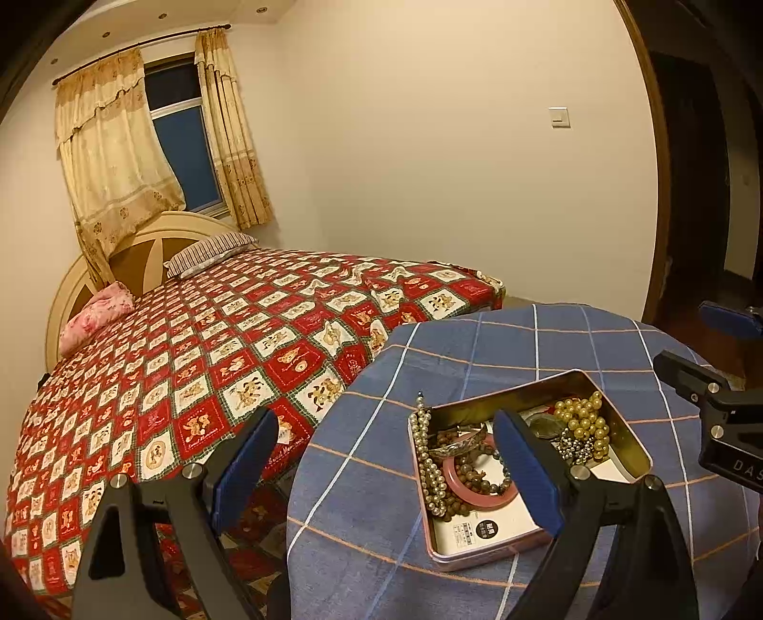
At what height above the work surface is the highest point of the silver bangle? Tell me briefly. It reaches 3.5 cm.
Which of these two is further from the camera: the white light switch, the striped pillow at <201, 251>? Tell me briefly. The striped pillow is the farther one.
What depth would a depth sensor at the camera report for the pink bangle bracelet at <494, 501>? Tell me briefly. The camera is 20.7 cm from the pink bangle bracelet at <494, 501>.
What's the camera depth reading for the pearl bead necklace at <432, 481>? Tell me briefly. Its depth is about 22.6 cm.
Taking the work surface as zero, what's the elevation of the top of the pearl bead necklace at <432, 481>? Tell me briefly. It reaches 4.3 cm.
